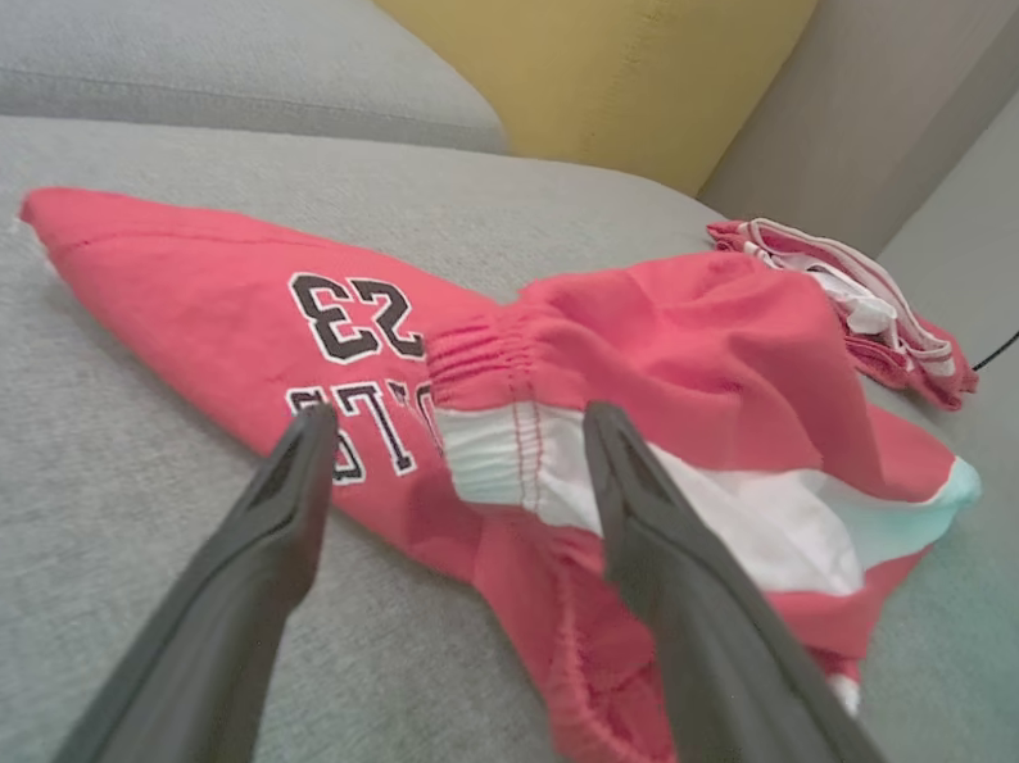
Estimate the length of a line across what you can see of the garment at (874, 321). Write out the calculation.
True size ≈ 16.5 cm
Edges: (755, 219), (961, 396)
Size in the image = √((961 - 755)² + (396 - 219)²) = 272 px
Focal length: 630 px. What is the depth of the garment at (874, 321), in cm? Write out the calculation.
Distance = focal length × true size / size in the image = 630 × 16.5 / 272 = 38.2 cm
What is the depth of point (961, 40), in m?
0.66
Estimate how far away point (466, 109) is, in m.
0.63
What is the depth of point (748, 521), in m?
0.13
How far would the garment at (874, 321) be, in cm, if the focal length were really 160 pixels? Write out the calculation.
Distance = focal length × true size / size in the image = 160 × 16.5 / 272 = 9.7 cm
